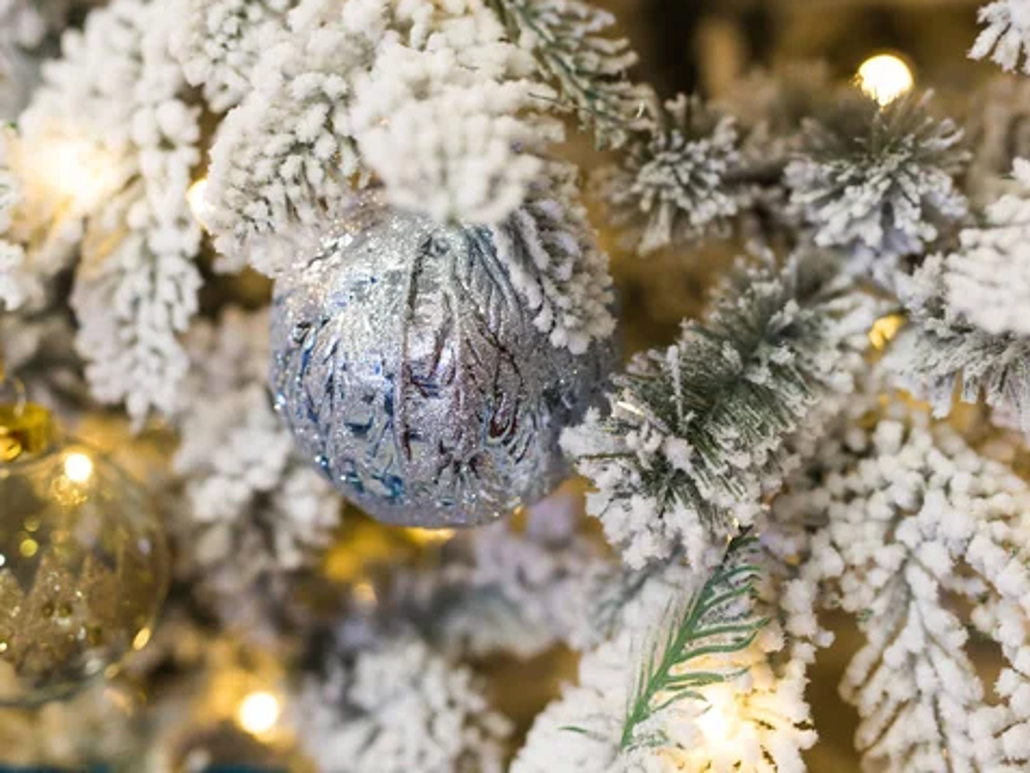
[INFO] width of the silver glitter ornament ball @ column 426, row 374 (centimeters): 7
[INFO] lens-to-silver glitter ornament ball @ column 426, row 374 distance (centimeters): 36
